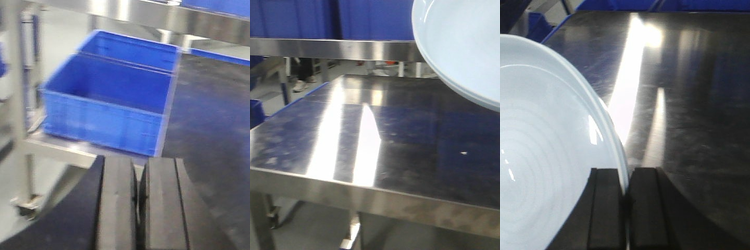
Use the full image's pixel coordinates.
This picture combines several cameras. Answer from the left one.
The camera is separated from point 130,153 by 1082 millimeters.
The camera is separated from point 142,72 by 1242 millimeters.
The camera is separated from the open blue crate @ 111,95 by 1351 millimeters.
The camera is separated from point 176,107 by 537 millimeters.
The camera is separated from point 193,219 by 85 millimeters.
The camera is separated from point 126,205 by 91 millimeters.
